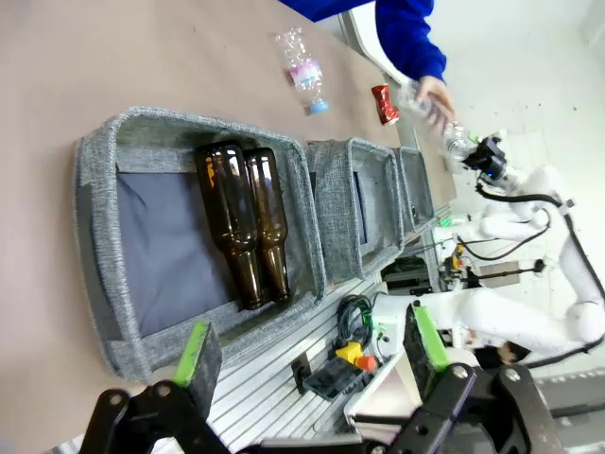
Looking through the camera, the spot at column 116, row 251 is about 0.21 m away.
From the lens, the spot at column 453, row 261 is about 2.01 m away.
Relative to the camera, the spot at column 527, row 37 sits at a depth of 2.10 m.
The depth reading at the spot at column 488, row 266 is 2.27 m.
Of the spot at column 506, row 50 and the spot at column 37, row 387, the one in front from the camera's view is the spot at column 37, row 387.
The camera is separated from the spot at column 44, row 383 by 0.21 m.
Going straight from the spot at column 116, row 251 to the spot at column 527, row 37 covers 3.21 m.
